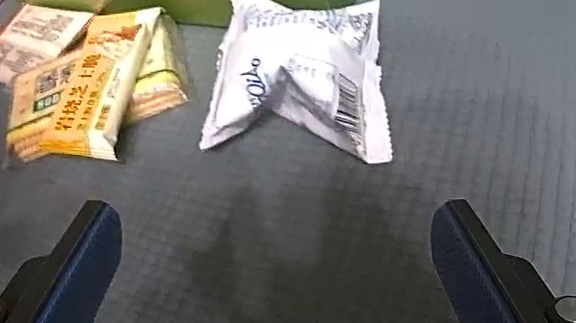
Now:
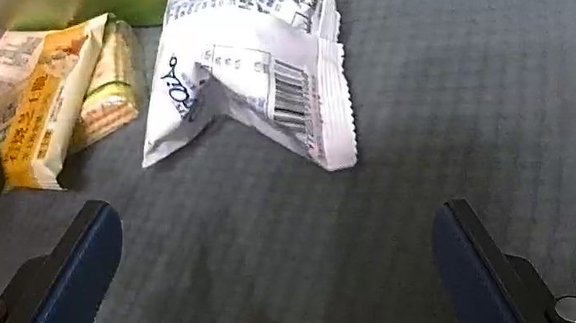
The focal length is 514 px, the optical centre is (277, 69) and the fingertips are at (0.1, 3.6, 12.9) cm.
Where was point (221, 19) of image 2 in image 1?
[300, 34]
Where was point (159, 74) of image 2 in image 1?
[236, 70]
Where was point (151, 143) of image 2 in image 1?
[218, 127]
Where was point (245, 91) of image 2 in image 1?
[316, 94]
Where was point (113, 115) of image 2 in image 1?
[161, 99]
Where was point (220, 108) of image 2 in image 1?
[274, 105]
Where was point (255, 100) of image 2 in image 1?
[323, 102]
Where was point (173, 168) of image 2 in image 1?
[222, 151]
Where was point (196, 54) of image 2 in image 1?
[281, 59]
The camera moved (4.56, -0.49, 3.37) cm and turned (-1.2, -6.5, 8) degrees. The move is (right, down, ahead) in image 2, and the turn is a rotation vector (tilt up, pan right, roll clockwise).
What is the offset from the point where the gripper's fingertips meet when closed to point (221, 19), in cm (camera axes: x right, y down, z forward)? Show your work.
Same point in image 1: (300, 34)
Lens distortion: small
Corrected for the turn = (300, 34) rotated by (1.2, 6.5, -8) degrees = (353, 16)
Disparity in x = 353 - 221 = 132 px
Pixels from centre = 353 - 277 = 76 px
Depth = (focal length * move right - pixels from centre * move ahead) / disparity = (514 * 4.56 - 76 * 3.37) / 132 = (2343.84 - 256.12) / 132 = 2087.72 / 132 = 15.8 cm
Right of the camera = (x - centre x) * depth / focal length = (221 - 277) * 15.8 / 514 = -1.7 cm
Down from the camera = (y - centre y) * depth / focal length = (19 - 69) * 15.8 / 514 = -1.5 cm
From the fingertips = (right, down, depth) - fingertips = (-1.7, -1.5, 15.8) - (0.1, 3.6, 12.9) = (-1.8, -5.1, 2.9) cm
If I closed now, would that point be between the fingertips? no
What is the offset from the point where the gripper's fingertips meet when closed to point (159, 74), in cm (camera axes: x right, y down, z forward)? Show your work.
Same point in image 1: (236, 70)
Lens distortion: small
Corrected for the turn = (236, 70) rotated by (1.2, 6.5, -8) degrees = (294, 61)
Disparity in x = 294 - 159 = 135 px
Pixels from centre = 294 - 277 = 17 px
Depth = (focal length * move right - pixels from centre * move ahead) / disparity = (514 * 4.56 - 17 * 3.37) / 135 = (2343.84 - 57.29) / 135 = 2286.55 / 135 = 16.9 cm
Right of the camera = (x - centre x) * depth / focal length = (159 - 277) * 16.9 / 514 = -3.9 cm
Down from the camera = (y - centre y) * depth / focal length = (74 - 69) * 16.9 / 514 = 0.2 cm
From the fingertips = (right, down, depth) - fingertips = (-3.9, 0.2, 16.9) - (0.1, 3.6, 12.9) = (-4.0, -3.4, 4.0) cm
If I closed now, would that point be between the fingertips? no
